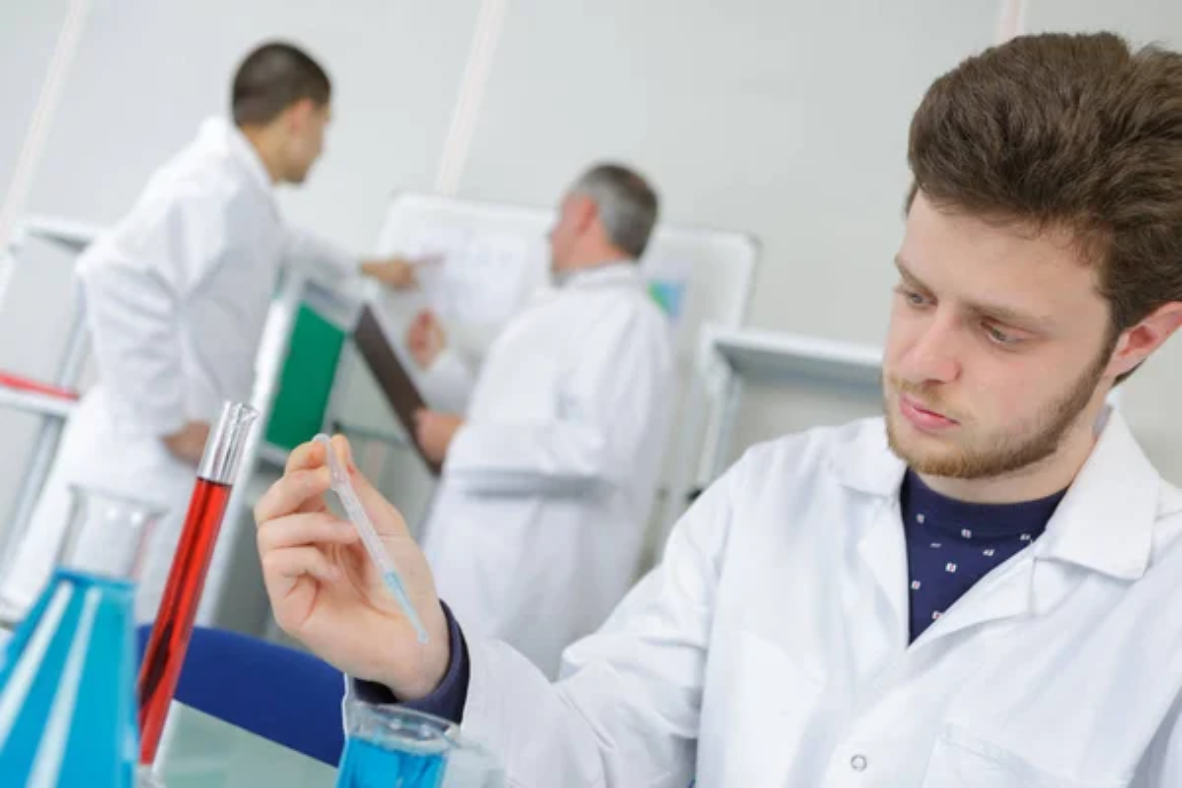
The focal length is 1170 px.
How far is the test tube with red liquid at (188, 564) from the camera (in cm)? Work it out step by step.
Opposite edges: (246, 403), (140, 763)
True size ≈ 15.2 cm
Size in the image = √((246 - 140)² + (763 - 403)²) = 375 px
Distance from the camera = focal length · true size / size in the image = 1170 · 15.2 / 375 = 47.4 cm
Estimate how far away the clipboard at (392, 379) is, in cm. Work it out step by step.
Opposite edges: (358, 317), (441, 464)
True size ≈ 35.8 cm
Size in the image = √((441 - 358)² + (464 - 317)²) = 169 px
Distance from the camera = focal length · true size / size in the image = 1170 · 35.8 / 169 = 247.8 cm
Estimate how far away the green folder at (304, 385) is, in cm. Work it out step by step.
Opposite edges: (320, 314), (284, 450)
True size ≈ 32.0 cm
Size in the image = √((320 - 284)² + (450 - 314)²) = 141 px
Distance from the camera = focal length · true size / size in the image = 1170 · 32.0 / 141 = 265.5 cm
